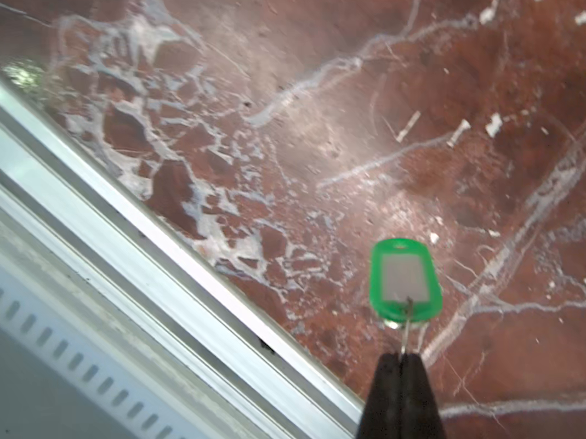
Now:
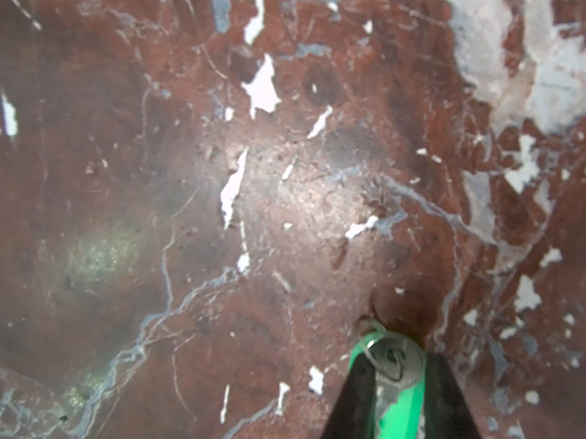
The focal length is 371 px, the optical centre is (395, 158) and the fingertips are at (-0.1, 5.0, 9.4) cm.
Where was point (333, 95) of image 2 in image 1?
out of view
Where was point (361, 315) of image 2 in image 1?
[555, 84]
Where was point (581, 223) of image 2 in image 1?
out of view
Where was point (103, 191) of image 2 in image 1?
out of view
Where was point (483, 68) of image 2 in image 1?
out of view
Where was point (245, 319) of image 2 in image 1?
[463, 61]
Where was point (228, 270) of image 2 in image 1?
[470, 17]
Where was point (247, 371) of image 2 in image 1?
[441, 104]
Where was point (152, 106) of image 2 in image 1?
out of view
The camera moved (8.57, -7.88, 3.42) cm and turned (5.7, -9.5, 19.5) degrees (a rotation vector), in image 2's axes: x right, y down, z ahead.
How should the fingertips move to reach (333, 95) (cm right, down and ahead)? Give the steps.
Match in image 1: out of view, so can't triangulate
Estimated depth ≈ 9.1 cm
Right of the camera = (x - centre x) · depth / focal length = (333 - 395) · 9.1 / 371 = -1.5 cm
Down from the camera = (y - centre y) · depth / focal length = (95 - 158) · 9.1 / 371 = -1.5 cm
Offset = (right, down, depth) - fingertips = (-1.5, -1.5, 9.1) - (-0.1, 5.0, 9.4) = (-1.4, -6.5, -0.3) cm
Between the fingers? no
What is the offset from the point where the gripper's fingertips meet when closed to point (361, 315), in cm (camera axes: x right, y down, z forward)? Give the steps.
Match in image 1: (555, 84)
Lens distortion: small
Corrected for the turn = (555, 84) rotated by (-5.7, 9.5, -19.5) degrees = (597, 54)
Disparity in y = 54 - 315 = -261 px
Pixels from centre = 54 - 158 = -104 px
Depth = (focal length · move down - pixels from centre · move ahead) / disparity = (371 · (-7.88) - (-104) · 3.42) / (-261) = (-2923.48 - (-355.68)) / (-261) = -2567.8 / (-261) = 9.8 cm
Right of the camera ≈ -0.9 cm
Down from the camera ≈ 3.9 cm
Offset = (right, down, depth) - fingertips = (-0.9, 3.9, 9.8) - (-0.1, 5.0, 9.4) = (-0.8, -1.1, 0.4) cm
Between the fingers? maybe
